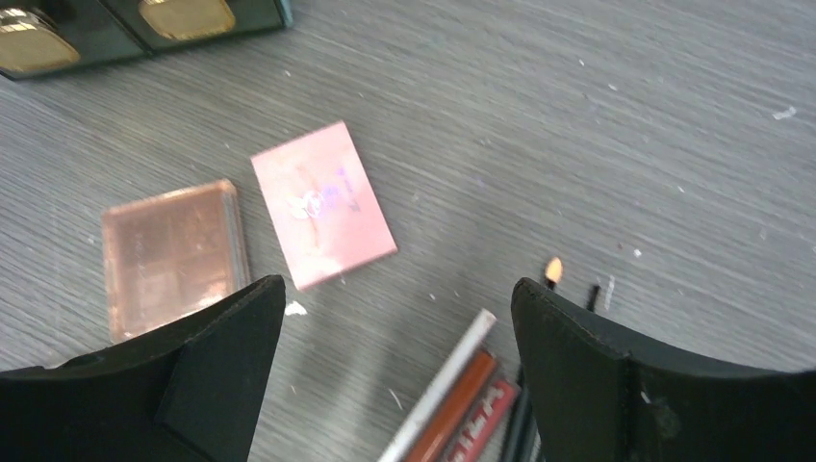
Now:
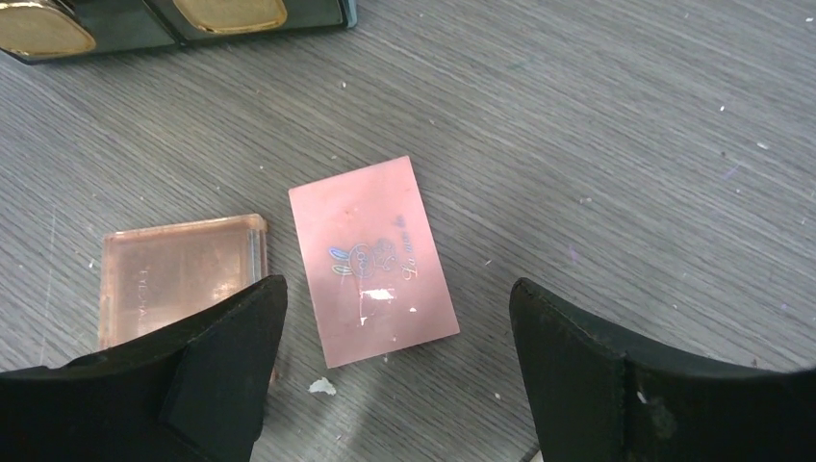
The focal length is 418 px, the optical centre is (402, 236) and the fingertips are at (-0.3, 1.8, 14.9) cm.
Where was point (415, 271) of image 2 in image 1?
[357, 208]
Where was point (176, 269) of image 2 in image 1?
[165, 230]
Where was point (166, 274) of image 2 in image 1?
[158, 236]
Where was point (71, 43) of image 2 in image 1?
[58, 57]
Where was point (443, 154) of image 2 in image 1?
[372, 119]
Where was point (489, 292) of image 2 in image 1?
[419, 219]
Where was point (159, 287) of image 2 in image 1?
[153, 246]
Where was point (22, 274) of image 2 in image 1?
[32, 255]
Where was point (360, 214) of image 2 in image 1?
[309, 169]
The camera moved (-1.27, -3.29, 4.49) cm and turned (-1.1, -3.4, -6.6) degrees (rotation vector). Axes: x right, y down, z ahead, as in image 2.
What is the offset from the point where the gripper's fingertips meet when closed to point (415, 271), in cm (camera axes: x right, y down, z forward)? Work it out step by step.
Match in image 1: (357, 208)
Lens distortion: small
Without the rotation = (357, 208) rotated by (1.1, 3.4, 6.6) degrees = (386, 197)
Parallax in y = 197 - 271 = -74 px
Pixels from centre = 197 - 236 = -39 px
Depth = (focal length * move down - pixels from centre * move ahead) / parallax = (418 * (-3.29) - (-39) * 4.49) / (-74) = (-1375.22 - (-175.11)) / (-74) = -1200.11 / (-74) = 16.2 cm
Right of the camera = (x - centre x) * depth / focal length = (415 - 402) * 16.2 / 418 = 0.5 cm
Down from the camera = (y - centre y) * depth / focal length = (271 - 236) * 16.2 / 418 = 1.4 cm
Offset = (right, down, depth) - fingertips = (0.5, 1.4, 16.2) - (-0.3, 1.8, 14.9) = (0.8, -0.4, 1.3) cm
Between the fingers? maybe
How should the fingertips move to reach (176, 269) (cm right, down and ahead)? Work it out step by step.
Match in image 1: (165, 230)
Lens distortion: small
Without the rotation = (165, 230) rotated by (1.1, 3.4, 6.6) degrees = (199, 197)
Parallax in y = 197 - 269 = -72 px
Pixels from centre = 197 - 236 = -39 px
Depth = (focal length * move down - pixels from centre * move ahead) / parallax = (418 * (-3.29) - (-39) * 4.49) / (-72) = (-1375.22 - (-175.11)) / (-72) = -1200.11 / (-72) = 16.7 cm
Right of the camera = (x - centre x) * depth / focal length = (176 - 402) * 16.7 / 418 = -9.0 cm
Down from the camera = (y - centre y) * depth / focal length = (269 - 236) * 16.7 / 418 = 1.3 cm
Offset = (right, down, depth) - fingertips = (-9.0, 1.3, 16.7) - (-0.3, 1.8, 14.9) = (-8.7, -0.5, 1.8) cm
Between the fingers? no
